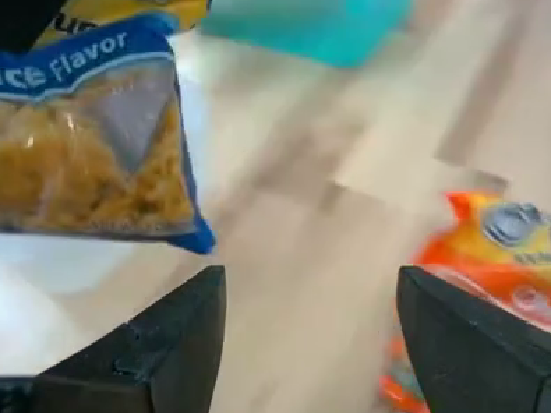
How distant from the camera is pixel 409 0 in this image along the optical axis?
37.4 centimetres

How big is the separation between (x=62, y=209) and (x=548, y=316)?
0.543 feet

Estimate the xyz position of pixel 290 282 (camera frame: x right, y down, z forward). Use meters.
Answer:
(0.008, 0.037, 0.223)

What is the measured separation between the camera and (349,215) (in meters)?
0.246

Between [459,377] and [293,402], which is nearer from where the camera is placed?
[459,377]

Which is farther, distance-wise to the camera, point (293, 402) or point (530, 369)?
point (293, 402)

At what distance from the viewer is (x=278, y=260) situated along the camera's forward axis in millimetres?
232

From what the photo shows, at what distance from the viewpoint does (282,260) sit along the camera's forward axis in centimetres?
23.2

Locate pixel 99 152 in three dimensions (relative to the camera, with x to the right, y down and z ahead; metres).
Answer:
(-0.051, -0.016, 0.130)

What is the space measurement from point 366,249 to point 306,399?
0.080 m

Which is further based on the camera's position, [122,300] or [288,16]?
[288,16]

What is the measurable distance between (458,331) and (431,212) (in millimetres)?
172

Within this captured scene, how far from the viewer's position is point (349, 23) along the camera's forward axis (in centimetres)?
31.6

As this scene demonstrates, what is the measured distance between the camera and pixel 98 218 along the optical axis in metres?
0.134

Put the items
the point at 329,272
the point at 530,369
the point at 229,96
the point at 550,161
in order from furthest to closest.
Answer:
1. the point at 229,96
2. the point at 550,161
3. the point at 329,272
4. the point at 530,369

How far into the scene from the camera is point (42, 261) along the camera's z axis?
0.248 meters

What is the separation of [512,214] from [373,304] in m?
0.072

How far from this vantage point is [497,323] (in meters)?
0.075

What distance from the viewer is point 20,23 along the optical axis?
121mm

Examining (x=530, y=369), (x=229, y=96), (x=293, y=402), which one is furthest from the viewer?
(x=229, y=96)

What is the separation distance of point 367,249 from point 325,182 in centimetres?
5.2

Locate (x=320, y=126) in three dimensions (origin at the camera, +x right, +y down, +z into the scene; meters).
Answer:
(0.029, -0.053, 0.297)

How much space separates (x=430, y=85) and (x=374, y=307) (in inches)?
6.93
